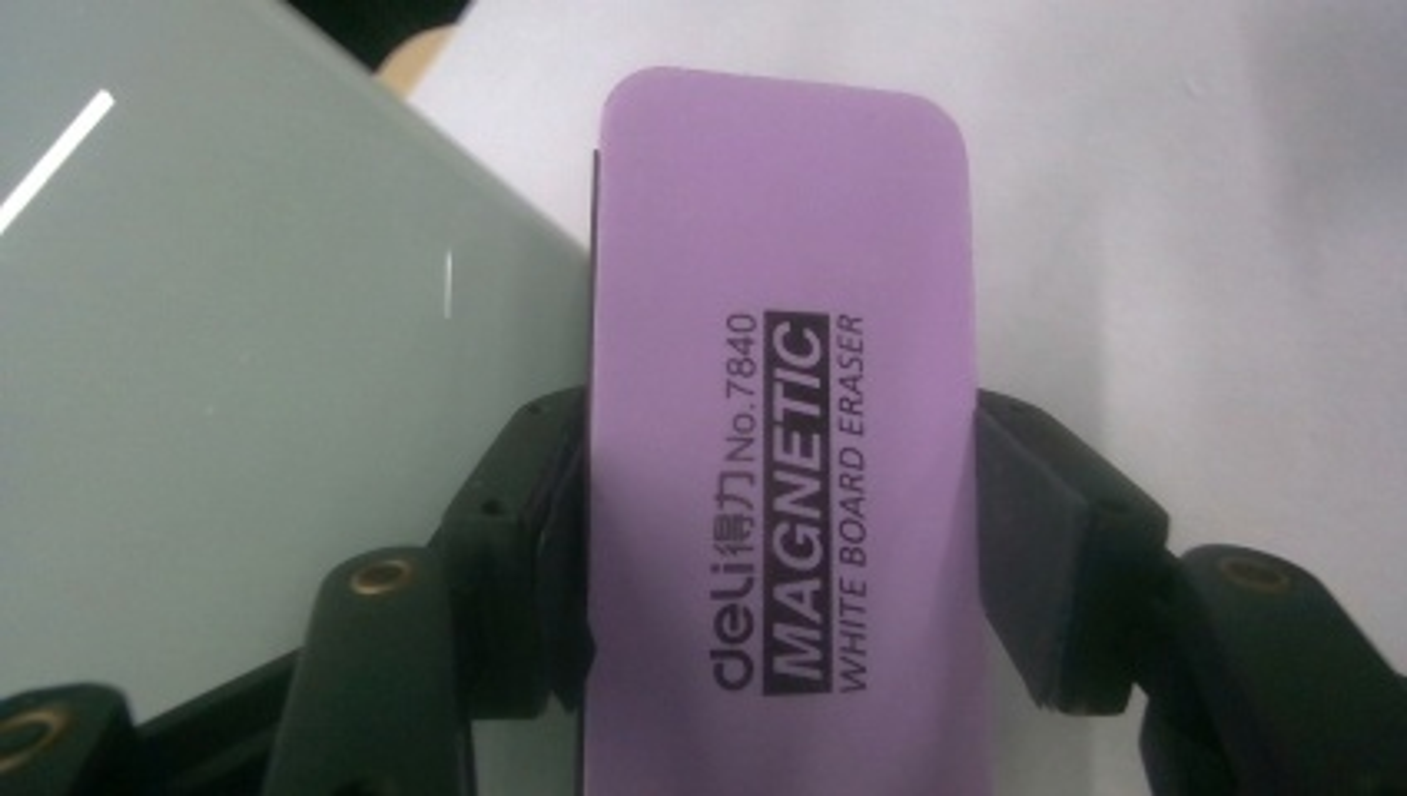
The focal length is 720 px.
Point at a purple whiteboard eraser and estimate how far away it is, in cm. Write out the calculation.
Location: (788, 681)
Edge pixels: (592, 432), (970, 432)
Size in pixels = 970 − 592 = 378 px
Physical size ≈ 4.3 cm
Distance = focal length × physical size ÷ size in pixels = 720 × 4.3 ÷ 378 = 8.2 cm
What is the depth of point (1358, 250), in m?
0.151
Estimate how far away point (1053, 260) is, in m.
0.178
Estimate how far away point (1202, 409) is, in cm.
14.6
